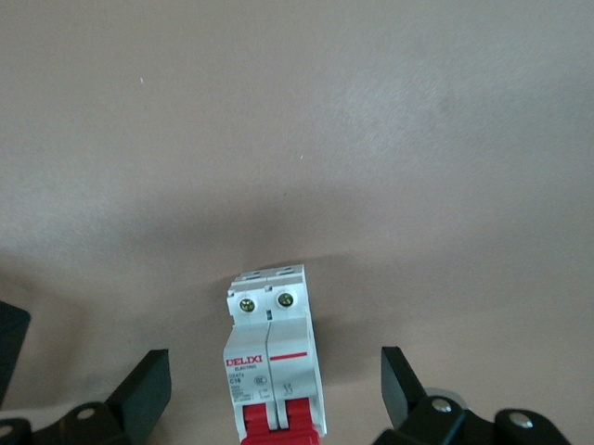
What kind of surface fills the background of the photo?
A plain, smooth, greyish-beige surface

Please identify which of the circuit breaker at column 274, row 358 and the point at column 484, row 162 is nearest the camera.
the circuit breaker at column 274, row 358

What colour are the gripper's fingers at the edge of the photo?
The gripper's fingers are black.

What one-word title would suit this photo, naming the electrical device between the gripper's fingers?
Breaker

